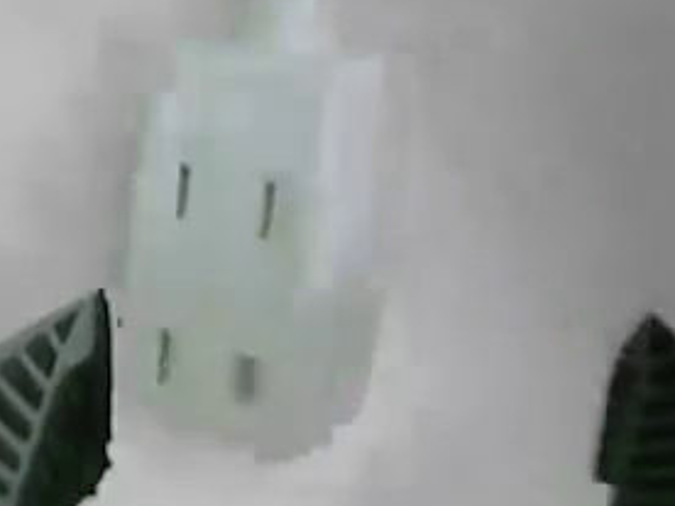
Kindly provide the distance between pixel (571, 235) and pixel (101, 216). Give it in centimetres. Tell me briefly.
The distance is about 6.7 cm.
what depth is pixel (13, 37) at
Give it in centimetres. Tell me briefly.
14.8 cm, roughly.
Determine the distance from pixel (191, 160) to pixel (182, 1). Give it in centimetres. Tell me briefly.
The distance is about 2.2 cm.
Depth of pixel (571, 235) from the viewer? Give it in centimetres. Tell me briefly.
Looks like 16.4 cm.
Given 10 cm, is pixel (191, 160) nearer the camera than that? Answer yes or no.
no
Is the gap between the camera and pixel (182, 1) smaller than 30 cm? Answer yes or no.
yes
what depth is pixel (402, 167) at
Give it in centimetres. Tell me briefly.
Roughly 15.8 cm.
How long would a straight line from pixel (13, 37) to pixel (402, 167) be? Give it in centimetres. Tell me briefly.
About 5.8 cm, straight-line.
